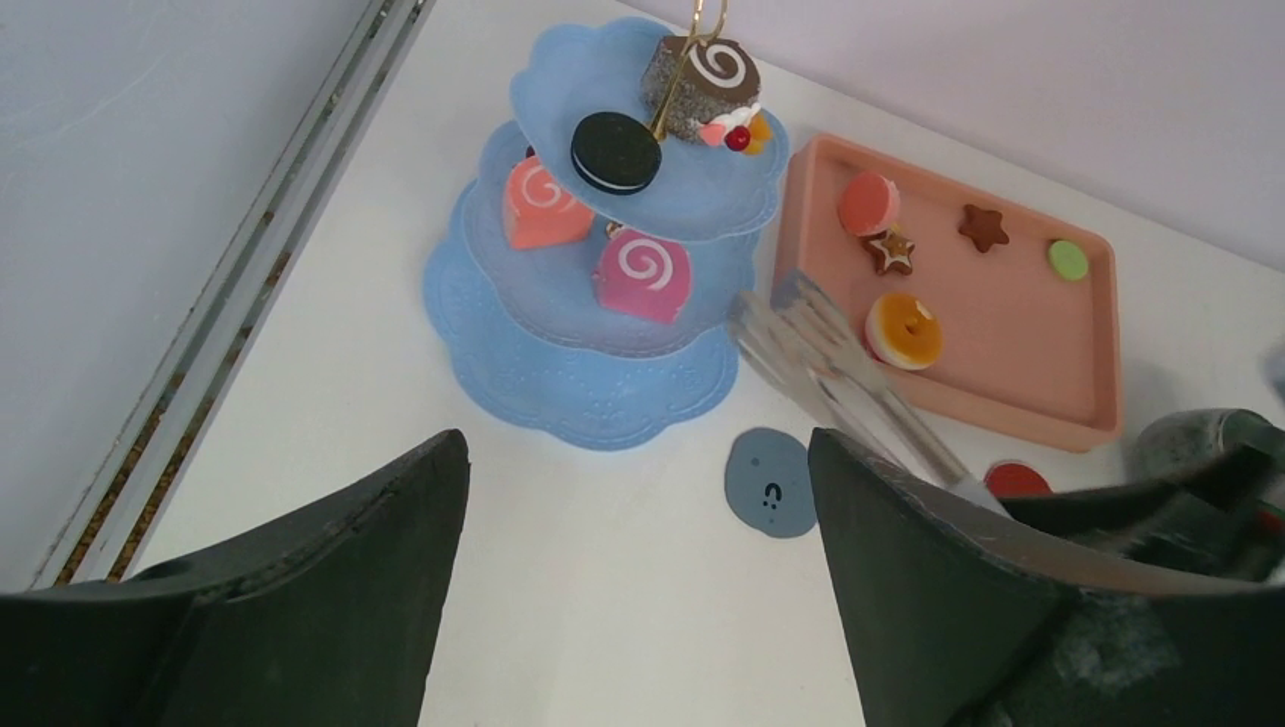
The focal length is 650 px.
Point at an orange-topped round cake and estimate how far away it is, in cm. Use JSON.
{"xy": [903, 326], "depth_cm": 54.3}
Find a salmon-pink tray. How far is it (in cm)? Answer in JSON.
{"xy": [1023, 377], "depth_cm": 60.3}
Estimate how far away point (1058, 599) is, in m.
0.060
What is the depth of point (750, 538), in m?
0.504
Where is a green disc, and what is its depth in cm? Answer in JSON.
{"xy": [1069, 261], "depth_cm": 65.6}
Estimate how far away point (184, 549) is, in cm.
41.2
